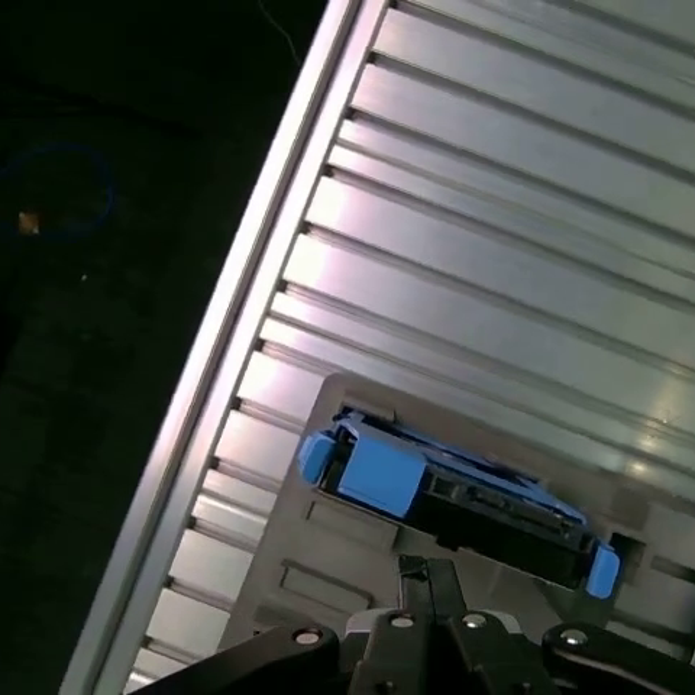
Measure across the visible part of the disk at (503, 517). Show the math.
True size ≈ 11.6 cm
Edges: (308, 436), (620, 566)
Apparent size = √((620 - 308)² + (566 - 436)²) = 338 px
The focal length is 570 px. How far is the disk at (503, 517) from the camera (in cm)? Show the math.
Depth = focal length × true size / apparent size = 570 × 11.6 / 338 = 19.6 cm
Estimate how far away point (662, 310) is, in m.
0.364
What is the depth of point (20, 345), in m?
1.138
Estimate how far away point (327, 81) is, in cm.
36.7
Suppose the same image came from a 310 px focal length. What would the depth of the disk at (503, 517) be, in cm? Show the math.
Depth = focal length × true size / apparent size = 310 × 11.6 / 338 = 10.6 cm
